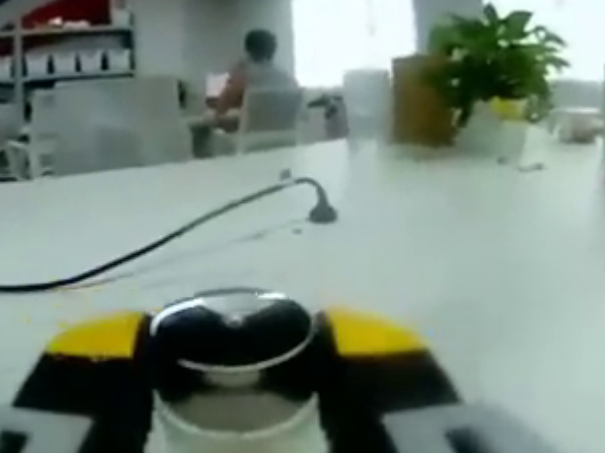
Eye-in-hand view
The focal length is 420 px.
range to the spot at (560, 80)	2.02 m.
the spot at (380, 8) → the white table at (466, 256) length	3.38 m.
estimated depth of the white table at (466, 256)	0.41 m.
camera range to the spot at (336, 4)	3.60 m.
